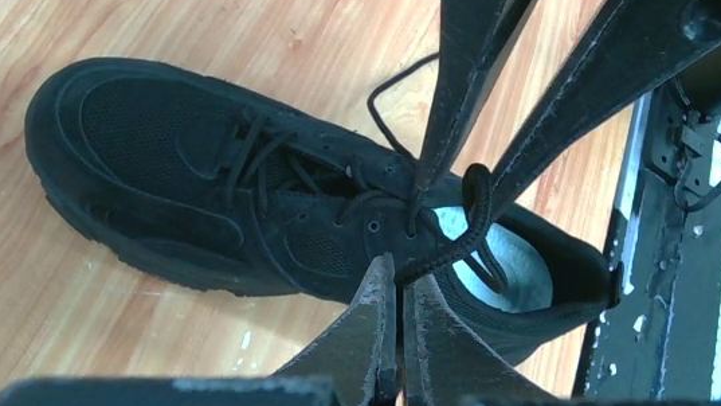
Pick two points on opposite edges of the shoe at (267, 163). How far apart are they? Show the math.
Real size ≈ 24.5 cm
Endpoints: (29, 108), (567, 234)
Apparent size = √((567 − 29)² + (234 − 108)²) = 553 px
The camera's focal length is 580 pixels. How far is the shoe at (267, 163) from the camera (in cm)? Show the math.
Depth = focal length × real size / apparent size = 580 × 24.5 / 553 = 25.7 cm
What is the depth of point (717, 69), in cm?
46.9
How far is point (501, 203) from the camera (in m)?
0.137
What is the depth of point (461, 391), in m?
0.072
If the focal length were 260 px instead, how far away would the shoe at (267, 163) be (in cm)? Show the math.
Depth = focal length × real size / apparent size = 260 × 24.5 / 553 = 11.5 cm
